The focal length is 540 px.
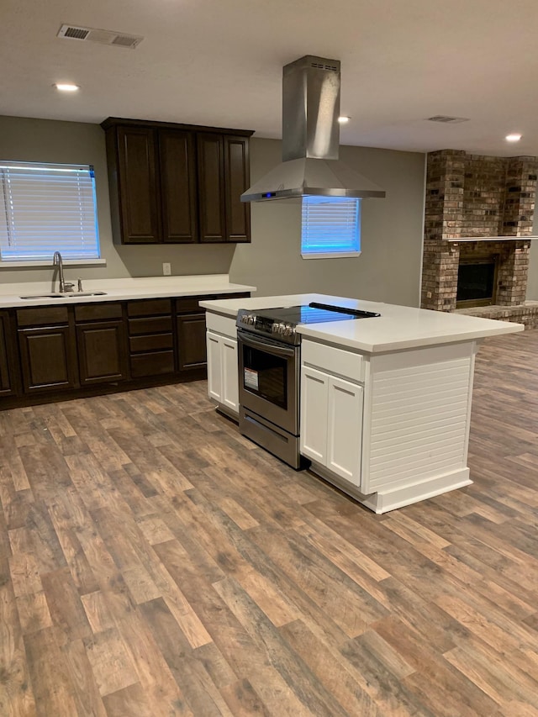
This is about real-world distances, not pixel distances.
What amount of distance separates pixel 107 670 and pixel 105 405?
117 inches

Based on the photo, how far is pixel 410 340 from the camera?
255 cm

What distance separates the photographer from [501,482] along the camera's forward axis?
3.07 m

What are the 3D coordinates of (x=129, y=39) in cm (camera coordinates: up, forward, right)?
(170, 289, -74)

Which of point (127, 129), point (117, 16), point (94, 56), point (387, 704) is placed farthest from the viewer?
point (127, 129)

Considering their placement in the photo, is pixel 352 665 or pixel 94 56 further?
pixel 94 56

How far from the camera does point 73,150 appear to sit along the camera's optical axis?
488cm

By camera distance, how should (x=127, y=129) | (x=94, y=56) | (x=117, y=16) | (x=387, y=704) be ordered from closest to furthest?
1. (x=387, y=704)
2. (x=117, y=16)
3. (x=94, y=56)
4. (x=127, y=129)

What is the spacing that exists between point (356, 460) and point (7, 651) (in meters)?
1.65

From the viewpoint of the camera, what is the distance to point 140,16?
2.60m

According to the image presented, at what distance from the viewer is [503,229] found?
306 inches

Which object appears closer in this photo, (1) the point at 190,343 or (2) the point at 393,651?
(2) the point at 393,651

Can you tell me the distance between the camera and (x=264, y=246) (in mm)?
6020

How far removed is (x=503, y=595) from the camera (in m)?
2.10

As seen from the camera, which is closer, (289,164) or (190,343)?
(289,164)

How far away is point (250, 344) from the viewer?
3.52m

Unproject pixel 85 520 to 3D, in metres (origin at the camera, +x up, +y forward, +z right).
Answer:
(-0.80, 2.70, -0.91)

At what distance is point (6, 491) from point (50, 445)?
27.1 inches

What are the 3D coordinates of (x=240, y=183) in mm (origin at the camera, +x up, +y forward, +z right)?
(1720, 5352, -277)

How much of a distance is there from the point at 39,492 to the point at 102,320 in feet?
6.50

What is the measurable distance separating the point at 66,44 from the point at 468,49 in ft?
7.35

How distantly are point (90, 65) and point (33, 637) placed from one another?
3.12m

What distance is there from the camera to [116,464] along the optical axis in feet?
11.0
